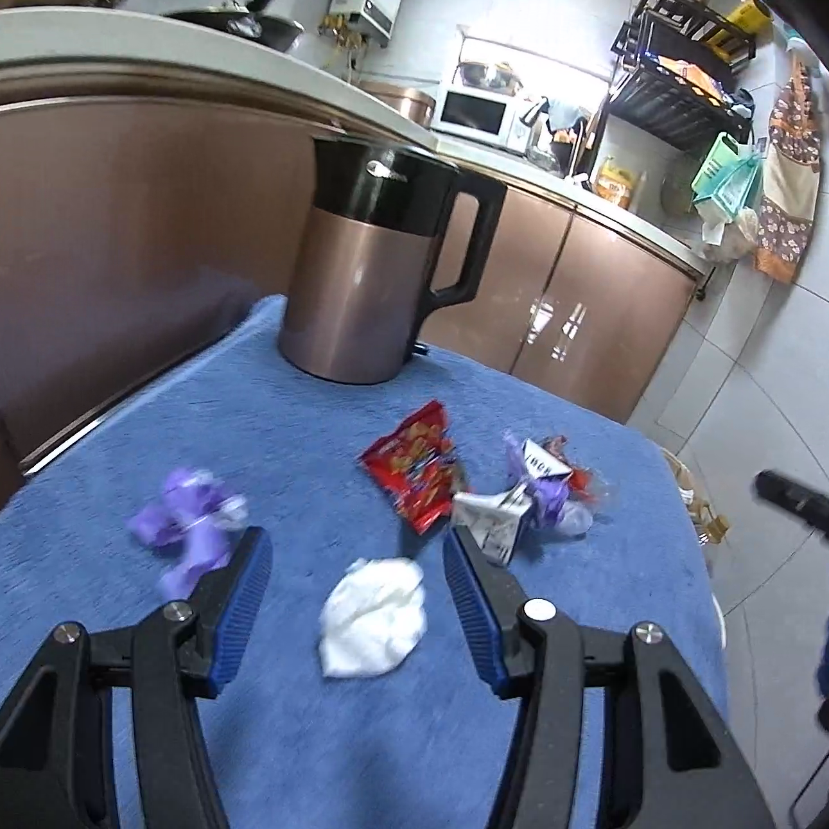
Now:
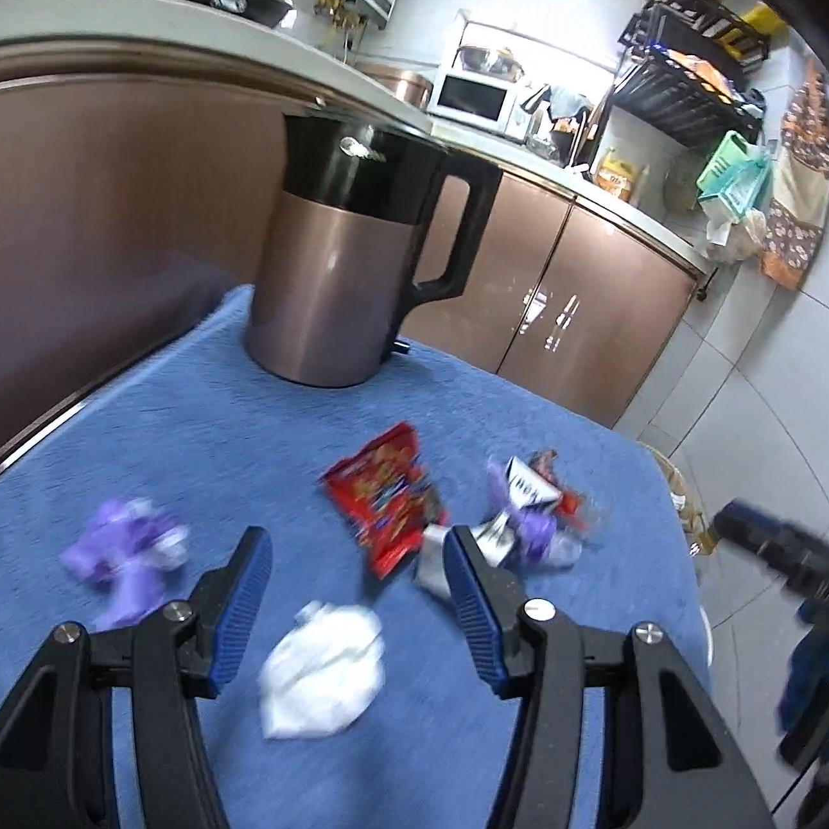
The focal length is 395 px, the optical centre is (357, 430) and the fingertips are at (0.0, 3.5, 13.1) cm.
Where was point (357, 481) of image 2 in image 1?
[392, 457]
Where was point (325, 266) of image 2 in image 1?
[353, 276]
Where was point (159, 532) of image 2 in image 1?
[222, 497]
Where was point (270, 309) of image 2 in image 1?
[303, 316]
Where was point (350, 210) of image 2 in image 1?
[375, 224]
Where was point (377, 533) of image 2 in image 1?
[413, 500]
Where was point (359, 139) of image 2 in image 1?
[382, 162]
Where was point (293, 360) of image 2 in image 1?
[324, 361]
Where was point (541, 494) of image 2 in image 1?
[554, 470]
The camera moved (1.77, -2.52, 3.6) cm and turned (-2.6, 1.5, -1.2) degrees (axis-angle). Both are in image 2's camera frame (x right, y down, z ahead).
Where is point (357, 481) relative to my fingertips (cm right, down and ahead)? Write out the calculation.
Match in image 1: (392, 457)
Lens distortion: small
With the camera's turn undone = (392, 457) rotated by (2.6, -1.5, 1.2) degrees = (381, 440)
Parallax in y = 440 - 481 = -41 px
Pixels from centre = 440 - 430 = 10 px
Depth = (focal length * move down - pixels from centre * move ahead) / parallax = (395 * (-2.52) - 10 * 3.6) / (-41) = (-995.4 - 36) / (-41) = -1031.4 / (-41) = 25.2 cm
Right of the camera = (x - centre x) * depth / focal length = (357 - 357) * 25.2 / 395 = 0.0 cm
Down from the camera = (y - centre y) * depth / focal length = (481 - 430) * 25.2 / 395 = 3.3 cm
Offset = (right, down, depth) - fingertips = (0.0, 3.3, 25.2) - (0.0, 3.5, 13.1) = (0.0, -0.2, 12.1) cm
Would closing now pinch that exact spot? no
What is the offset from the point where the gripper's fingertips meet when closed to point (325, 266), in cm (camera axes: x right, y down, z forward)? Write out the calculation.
Match in image 1: (353, 276)
Lens distortion: too large to triangulate
Depth by eye ≈ 29.7 cm
Right of the camera ≈ -2.6 cm
Down from the camera ≈ -13.1 cm
Offset = (right, down, depth) - fingertips = (-2.6, -13.1, 29.7) - (0.0, 3.5, 13.1) = (-2.6, -16.6, 16.6) cm
Would closing now pinch that exact spot? no
